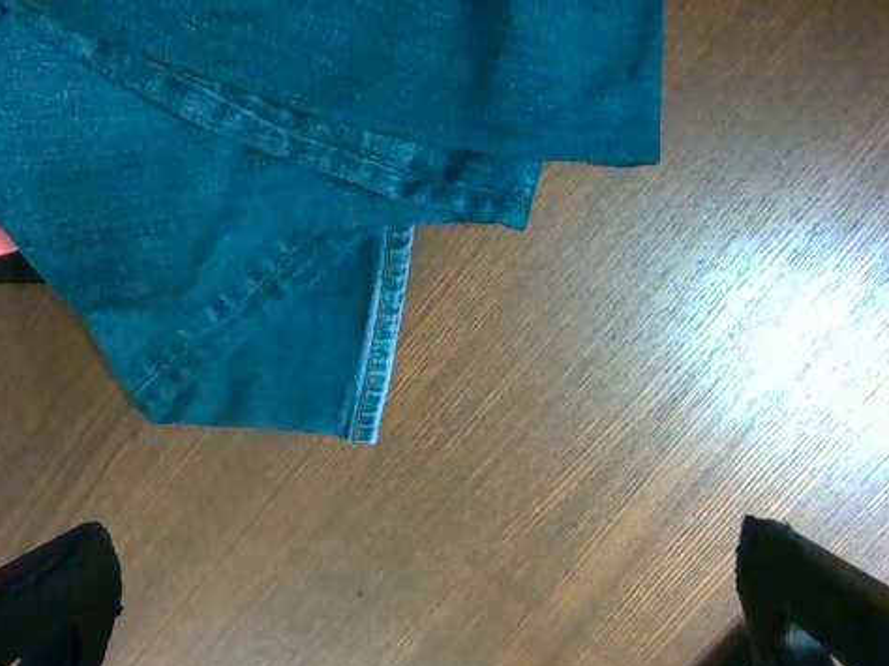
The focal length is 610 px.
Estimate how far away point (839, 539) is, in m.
0.311
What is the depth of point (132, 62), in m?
0.196
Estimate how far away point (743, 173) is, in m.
0.280
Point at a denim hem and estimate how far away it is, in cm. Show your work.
Pixel: (377, 364)
Edges: (361, 442), (403, 228)
Span in pixels = √((403 − 361)² + (442 − 228)²) = 218 px
Actual span ≈ 10.3 cm
Distance from the camera = focal length × actual span / span in pixels = 610 × 10.3 / 218 = 28.8 cm
